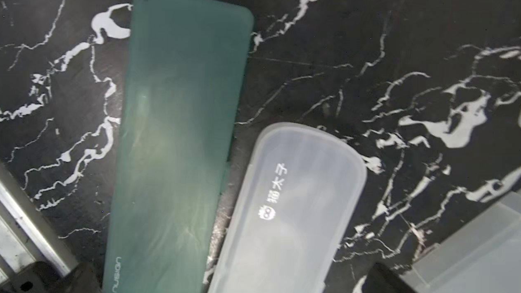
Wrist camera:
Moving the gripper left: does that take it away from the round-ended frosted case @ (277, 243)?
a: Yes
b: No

a: Yes

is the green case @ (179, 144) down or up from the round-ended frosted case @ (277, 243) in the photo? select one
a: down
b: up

b: up

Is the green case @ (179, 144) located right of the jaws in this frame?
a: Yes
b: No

b: No

